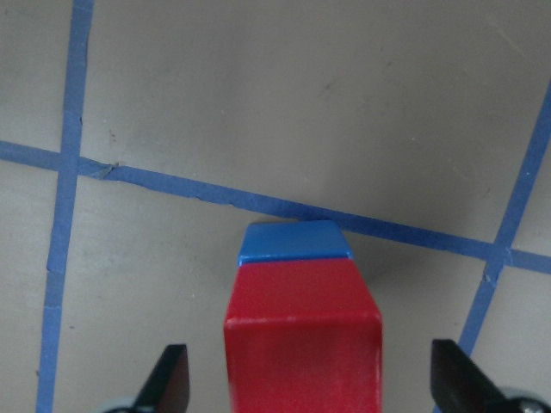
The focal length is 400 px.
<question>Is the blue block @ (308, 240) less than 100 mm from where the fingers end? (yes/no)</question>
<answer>yes</answer>
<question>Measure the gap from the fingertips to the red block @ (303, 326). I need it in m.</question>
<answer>0.04 m</answer>
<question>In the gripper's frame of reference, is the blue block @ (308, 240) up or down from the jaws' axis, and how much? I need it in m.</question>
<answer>0.04 m up</answer>
